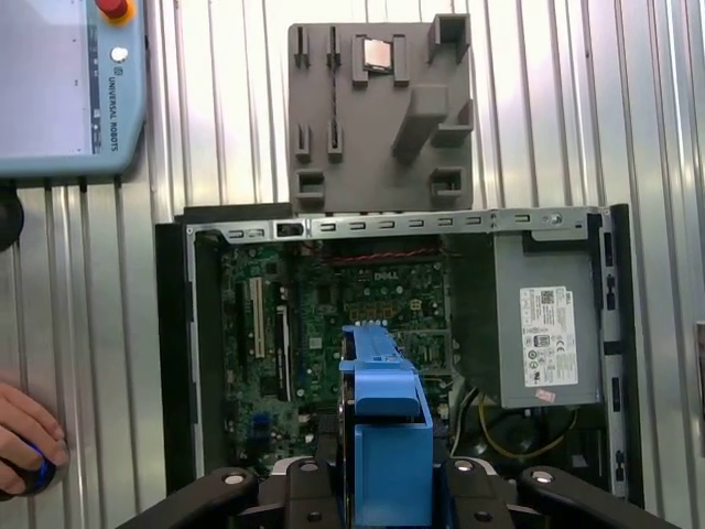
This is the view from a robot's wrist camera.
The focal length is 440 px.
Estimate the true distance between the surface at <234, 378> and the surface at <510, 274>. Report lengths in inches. 12.0in.
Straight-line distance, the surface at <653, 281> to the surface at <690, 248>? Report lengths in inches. 2.3in.
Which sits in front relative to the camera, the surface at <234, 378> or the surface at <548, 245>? The surface at <548, 245>.
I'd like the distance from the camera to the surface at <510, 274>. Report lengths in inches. 13.5in.
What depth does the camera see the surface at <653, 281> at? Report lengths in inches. 20.0in.
